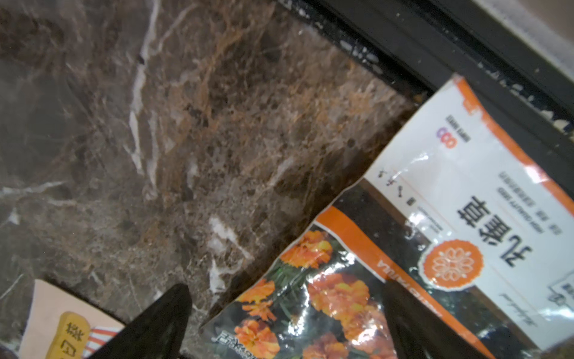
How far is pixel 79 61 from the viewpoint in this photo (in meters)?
0.09

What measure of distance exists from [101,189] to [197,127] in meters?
0.06

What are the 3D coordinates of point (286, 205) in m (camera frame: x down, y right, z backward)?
(0.011, 0.000, -0.093)

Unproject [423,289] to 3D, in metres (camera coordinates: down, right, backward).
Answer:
(0.045, 0.060, -0.090)

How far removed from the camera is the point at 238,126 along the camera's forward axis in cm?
8.6

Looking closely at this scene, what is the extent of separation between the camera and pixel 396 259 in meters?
0.09

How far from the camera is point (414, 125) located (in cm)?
7.4

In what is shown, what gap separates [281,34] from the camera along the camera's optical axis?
7.4 cm

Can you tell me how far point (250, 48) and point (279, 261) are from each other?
0.09 m

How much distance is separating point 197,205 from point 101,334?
11.9 cm

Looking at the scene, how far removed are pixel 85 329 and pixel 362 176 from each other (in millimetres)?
197

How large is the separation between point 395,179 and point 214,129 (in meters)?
0.08

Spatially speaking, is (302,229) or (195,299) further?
(195,299)

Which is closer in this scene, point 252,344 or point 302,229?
point 302,229

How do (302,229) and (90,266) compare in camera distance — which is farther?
(90,266)

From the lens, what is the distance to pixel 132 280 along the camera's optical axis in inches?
4.69

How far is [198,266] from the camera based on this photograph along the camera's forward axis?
4.33 inches

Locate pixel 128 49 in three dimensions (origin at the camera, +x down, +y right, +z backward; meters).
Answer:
(-0.050, -0.065, -0.082)

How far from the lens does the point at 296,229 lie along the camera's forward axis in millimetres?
96

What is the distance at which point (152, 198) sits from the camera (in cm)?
10.1

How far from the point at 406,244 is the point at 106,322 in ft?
0.60
